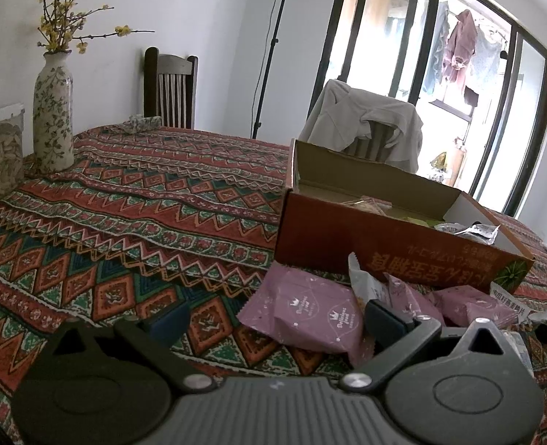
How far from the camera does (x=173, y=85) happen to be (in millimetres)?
873

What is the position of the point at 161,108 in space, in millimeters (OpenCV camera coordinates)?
(-375, -387, 811)

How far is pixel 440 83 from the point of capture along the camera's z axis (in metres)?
2.043

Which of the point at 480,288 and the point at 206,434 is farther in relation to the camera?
the point at 480,288

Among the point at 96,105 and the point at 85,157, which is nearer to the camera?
the point at 85,157

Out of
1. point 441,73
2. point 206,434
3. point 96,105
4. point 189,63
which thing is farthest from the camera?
point 441,73

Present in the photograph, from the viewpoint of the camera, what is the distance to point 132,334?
7.6cm

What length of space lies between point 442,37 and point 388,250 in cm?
287.1

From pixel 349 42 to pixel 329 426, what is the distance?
2.128 m

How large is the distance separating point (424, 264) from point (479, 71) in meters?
3.307

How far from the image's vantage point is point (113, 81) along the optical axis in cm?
56.4

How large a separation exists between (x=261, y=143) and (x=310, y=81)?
139.1 cm

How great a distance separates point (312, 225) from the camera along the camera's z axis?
226mm

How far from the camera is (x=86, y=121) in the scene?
20.33 inches

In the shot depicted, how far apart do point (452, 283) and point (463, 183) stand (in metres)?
3.901

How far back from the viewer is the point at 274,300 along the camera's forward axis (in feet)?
0.587

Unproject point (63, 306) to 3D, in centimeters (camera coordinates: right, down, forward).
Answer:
(-15.2, 5.8, 14.7)

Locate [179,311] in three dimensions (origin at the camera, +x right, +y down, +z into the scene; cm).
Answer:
(-4.3, 4.0, 11.4)

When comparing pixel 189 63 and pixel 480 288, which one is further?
pixel 189 63

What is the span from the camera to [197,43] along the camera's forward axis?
1009mm

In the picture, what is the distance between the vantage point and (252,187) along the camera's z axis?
1.281ft

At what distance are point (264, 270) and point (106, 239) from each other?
0.153m

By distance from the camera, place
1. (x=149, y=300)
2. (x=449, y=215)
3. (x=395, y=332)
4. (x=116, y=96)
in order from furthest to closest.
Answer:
(x=116, y=96)
(x=449, y=215)
(x=149, y=300)
(x=395, y=332)
